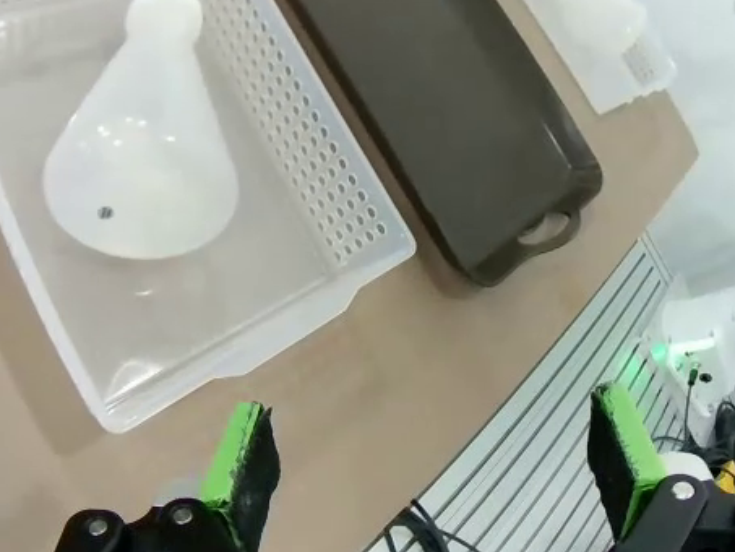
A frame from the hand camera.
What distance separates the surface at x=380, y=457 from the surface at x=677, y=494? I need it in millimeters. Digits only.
314

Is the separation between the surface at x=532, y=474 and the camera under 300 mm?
No.

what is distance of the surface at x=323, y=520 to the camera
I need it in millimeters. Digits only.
350

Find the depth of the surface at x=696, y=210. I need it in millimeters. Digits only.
1554

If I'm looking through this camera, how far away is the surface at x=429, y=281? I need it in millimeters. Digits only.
462

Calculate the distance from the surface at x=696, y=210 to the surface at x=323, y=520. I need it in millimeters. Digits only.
1607

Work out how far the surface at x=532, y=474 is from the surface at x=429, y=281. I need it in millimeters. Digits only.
332

